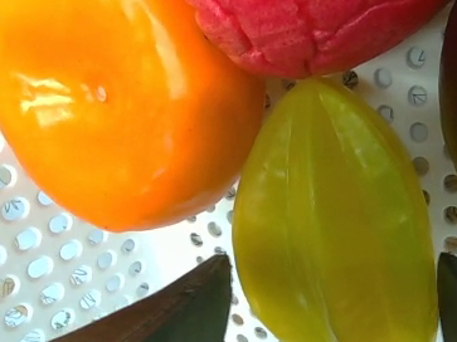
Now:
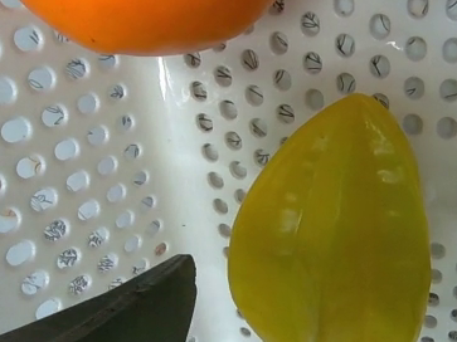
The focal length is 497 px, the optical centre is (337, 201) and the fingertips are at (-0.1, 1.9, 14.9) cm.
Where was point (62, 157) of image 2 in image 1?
[67, 257]
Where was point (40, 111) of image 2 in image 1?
[47, 221]
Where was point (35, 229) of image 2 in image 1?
[44, 320]
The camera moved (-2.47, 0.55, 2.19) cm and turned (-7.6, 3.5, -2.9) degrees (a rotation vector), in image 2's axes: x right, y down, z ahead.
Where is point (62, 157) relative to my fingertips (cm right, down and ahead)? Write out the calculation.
Same point in image 1: (67, 257)
Lens distortion: small
Corrected for the turn = (67, 257) rotated by (7.6, -3.5, 2.9) degrees = (27, 177)
Disparity in x = 27 - 62 = -35 px
Pixels from centre = 27 - 337 = -310 px
Depth = (focal length * move right - pixels from centre * move ahead) / disparity = (497 * (-2.47) - (-310) * 2.19) / (-35) = (-1227.59 - (-678.9)) / (-35) = -548.69 / (-35) = 15.7 cm
Right of the camera = (x - centre x) * depth / focal length = (62 - 337) * 15.7 / 497 = -8.7 cm
Down from the camera = (y - centre y) * depth / focal length = (157 - 201) * 15.7 / 497 = -1.4 cm
Offset = (right, down, depth) - fingertips = (-8.7, -1.4, 15.7) - (-0.1, 1.9, 14.9) = (-8.6, -3.3, 0.8) cm
Between the fingers? no
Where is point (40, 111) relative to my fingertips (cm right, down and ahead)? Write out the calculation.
Same point in image 1: (47, 221)
Lens distortion: small
Corrected for the turn = (47, 221) rotated by (7.6, -3.5, 2.9) degrees = (4, 138)
Disparity in x = 4 - 40 = -36 px
Pixels from centre = 4 - 337 = -333 px
Depth = (focal length * move right - pixels from centre * move ahead) / disparity = (497 * (-2.47) - (-333) * 2.19) / (-36) = (-1227.59 - (-729.27)) / (-36) = -498.32 / (-36) = 13.8 cm
Right of the camera = (x - centre x) * depth / focal length = (40 - 337) * 13.8 / 497 = -8.2 cm
Down from the camera = (y - centre y) * depth / focal length = (111 - 201) * 13.8 / 497 = -2.5 cm
Offset = (right, down, depth) - fingertips = (-8.2, -2.5, 13.8) - (-0.1, 1.9, 14.9) = (-8.1, -4.4, -1.1) cm
Between the fingers? no
